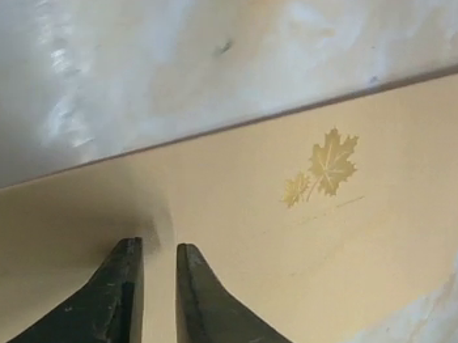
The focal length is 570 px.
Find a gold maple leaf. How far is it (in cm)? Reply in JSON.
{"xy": [331, 168], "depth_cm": 18.6}
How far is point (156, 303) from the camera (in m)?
0.17
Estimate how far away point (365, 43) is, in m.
0.17
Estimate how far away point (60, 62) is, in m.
0.12
